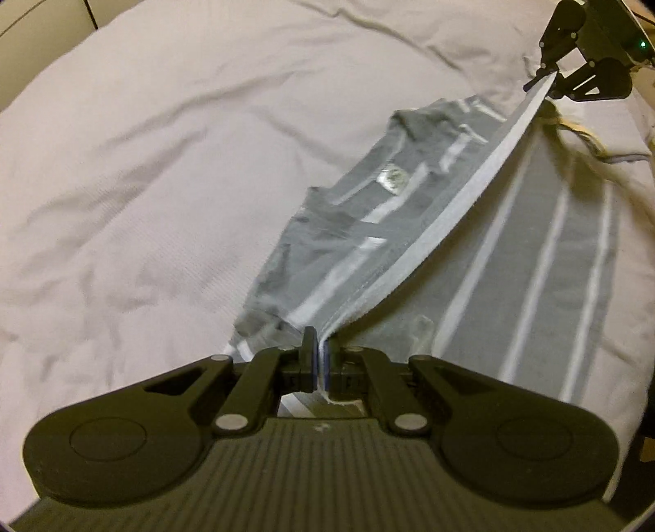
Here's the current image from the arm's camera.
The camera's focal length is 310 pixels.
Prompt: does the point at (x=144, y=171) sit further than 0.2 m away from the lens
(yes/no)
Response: yes

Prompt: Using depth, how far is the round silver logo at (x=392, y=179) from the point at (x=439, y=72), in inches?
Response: Approximately 9.9 in.

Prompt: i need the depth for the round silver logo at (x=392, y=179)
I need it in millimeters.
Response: That's 301 mm.

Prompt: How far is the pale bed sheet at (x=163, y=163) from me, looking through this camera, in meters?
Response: 0.296 m, roughly.

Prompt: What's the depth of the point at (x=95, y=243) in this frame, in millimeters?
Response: Around 256 mm.

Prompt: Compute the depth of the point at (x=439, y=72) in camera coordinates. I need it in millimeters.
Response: Close to 382 mm.

